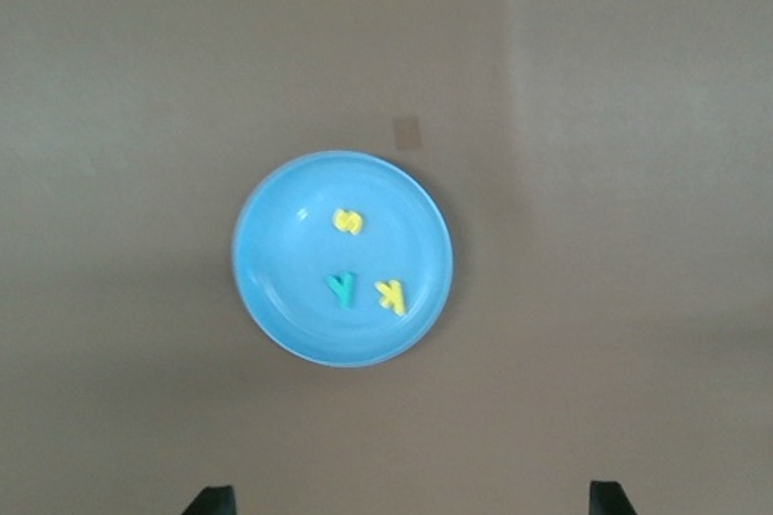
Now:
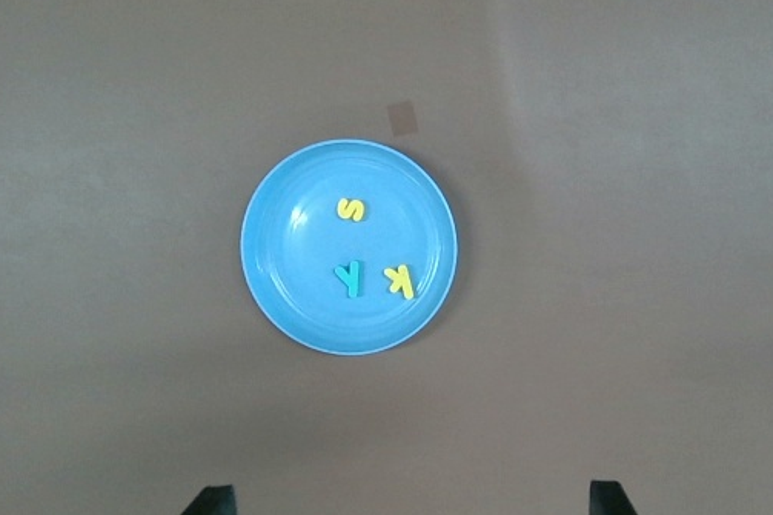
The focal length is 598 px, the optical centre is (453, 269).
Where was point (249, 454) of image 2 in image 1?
[229, 451]
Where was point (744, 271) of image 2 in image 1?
[729, 314]
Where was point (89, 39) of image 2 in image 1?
[89, 21]
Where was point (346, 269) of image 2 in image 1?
[338, 280]
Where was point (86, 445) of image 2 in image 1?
[65, 430]
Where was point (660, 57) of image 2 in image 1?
[671, 96]
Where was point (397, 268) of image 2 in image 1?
[389, 283]
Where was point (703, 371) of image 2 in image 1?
[678, 406]
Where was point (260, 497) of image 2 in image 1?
[236, 493]
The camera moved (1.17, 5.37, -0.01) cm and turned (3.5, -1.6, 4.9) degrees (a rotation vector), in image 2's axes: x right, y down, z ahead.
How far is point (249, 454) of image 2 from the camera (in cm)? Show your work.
In image 1: (229, 451)
Lens distortion: small
Corrected for the turn = (229, 451) rotated by (-3.5, 1.6, -4.9) degrees = (261, 508)
Shift in y = 508 - 454 = 54 px
Pixels from centre = 508 - 269 = 239 px
Depth = (focal length * move down - pixels from centre * move ahead) / shift = (598 * 5.37 - 239 * (-0.01)) / 54 = (3211.26 - (-2.39)) / 54 = 3213.65 / 54 = 59.5 cm
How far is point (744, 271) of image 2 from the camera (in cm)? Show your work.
In image 1: (729, 314)
Lens distortion: small
Corrected for the turn = (729, 314) rotated by (-3.5, 1.6, -4.9) degrees = (756, 327)
Shift in y = 327 - 271 = 56 px
Pixels from centre = 327 - 269 = 58 px
Depth = (focal length * move down - pixels from centre * move ahead) / shift = (598 * 5.37 - 58 * (-0.01)) / 56 = (3211.26 - (-0.58)) / 56 = 3211.84 / 56 = 57.4 cm
